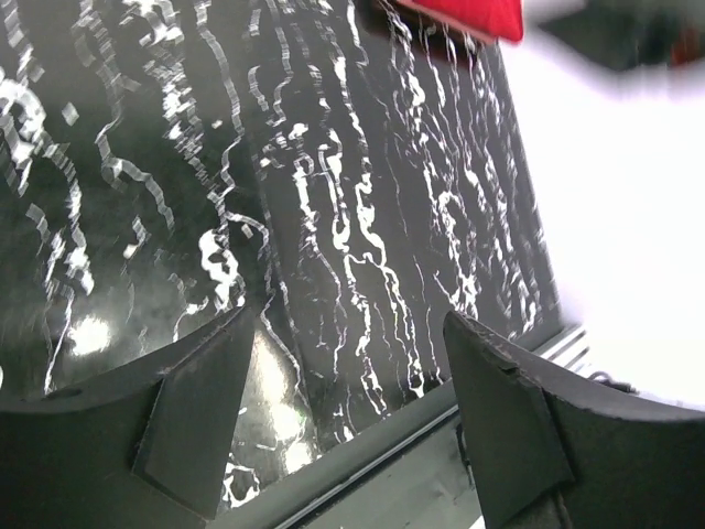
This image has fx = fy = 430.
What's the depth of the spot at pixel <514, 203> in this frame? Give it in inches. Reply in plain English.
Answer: The spot at pixel <514, 203> appears at a camera distance of 26.1 inches.
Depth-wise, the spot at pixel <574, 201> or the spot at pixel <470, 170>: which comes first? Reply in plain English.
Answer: When the spot at pixel <574, 201> and the spot at pixel <470, 170> are compared by distance to the camera, the closer is the spot at pixel <470, 170>.
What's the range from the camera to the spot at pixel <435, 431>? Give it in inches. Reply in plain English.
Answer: The spot at pixel <435, 431> has a depth from the camera of 18.3 inches.
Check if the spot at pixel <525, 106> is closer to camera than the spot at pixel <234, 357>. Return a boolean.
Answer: False
